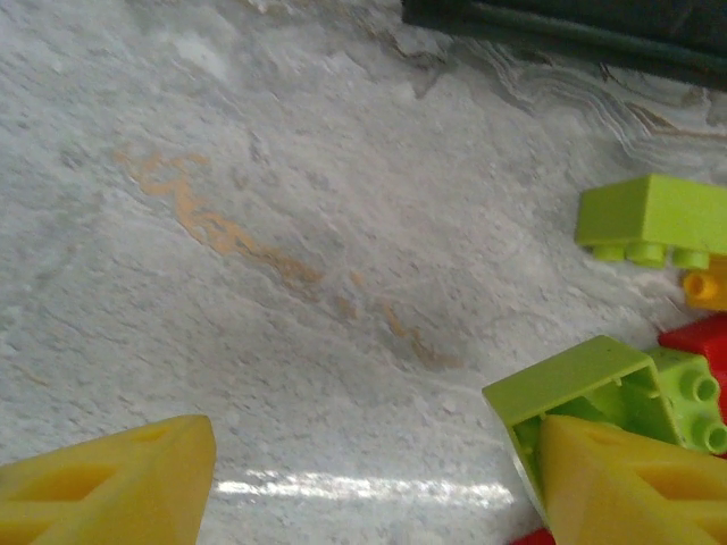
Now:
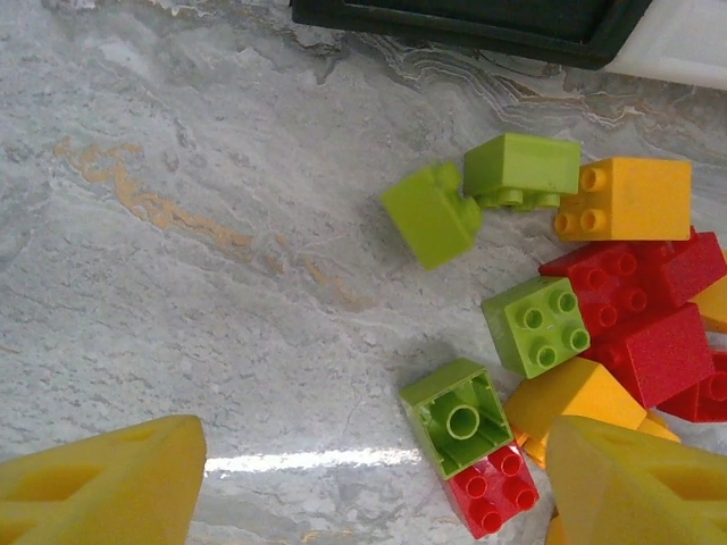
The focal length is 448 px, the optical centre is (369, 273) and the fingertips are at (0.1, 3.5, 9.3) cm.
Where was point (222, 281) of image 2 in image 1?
[284, 322]
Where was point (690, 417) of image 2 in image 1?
out of view
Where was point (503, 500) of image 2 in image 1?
out of view
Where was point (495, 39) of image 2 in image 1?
[645, 56]
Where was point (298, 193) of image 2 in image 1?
[381, 225]
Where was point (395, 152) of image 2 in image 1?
[499, 184]
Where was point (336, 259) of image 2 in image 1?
[419, 307]
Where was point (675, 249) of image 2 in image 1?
out of view
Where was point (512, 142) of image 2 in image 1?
[659, 188]
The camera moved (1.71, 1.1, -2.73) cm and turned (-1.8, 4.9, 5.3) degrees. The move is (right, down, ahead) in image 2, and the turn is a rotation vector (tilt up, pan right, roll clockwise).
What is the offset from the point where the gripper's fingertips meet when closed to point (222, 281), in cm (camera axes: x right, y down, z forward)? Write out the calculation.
Same point in image 1: (284, 322)
Lens distortion: small
Without the rotation = (284, 322) rotated by (1.8, -4.9, -5.3) degrees = (248, 318)
Parallax in y = 318 - 281 = 37 px
Pixels from centre = 318 - 273 = 45 px
Depth = (focal length * move down - pixels from centre * move ahead) / parallax = (448 * 1.1 - 45 * (-2.73)) / 37 = (492.8 - (-122.85)) / 37 = 615.65 / 37 = 16.6 cm
Right of the camera = (x - centre x) * depth / focal length = (222 - 369) * 16.6 / 448 = -5.4 cm
Down from the camera = (y - centre y) * depth / focal length = (281 - 273) * 16.6 / 448 = 0.3 cm
From the fingertips = (right, down, depth) - fingertips = (-5.4, 0.3, 16.6) - (0.1, 3.5, 9.3) = (-5.5, -3.2, 7.3) cm
If I closed now, would that point be between the fingertips? no
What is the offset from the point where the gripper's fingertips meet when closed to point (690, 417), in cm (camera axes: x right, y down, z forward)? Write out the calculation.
Same point in image 1: out of view, so can't triangulate
Depth by eye ~ 19.2 cm
Right of the camera ~ 14.0 cm
Down from the camera ~ 6.3 cm
From the fingertips = (right, down, depth) - fingertips = (14.0, 6.3, 19.2) - (0.1, 3.5, 9.3) = (13.9, 2.8, 9.9) cm
If I closed now, would that point be between the fingertips? no
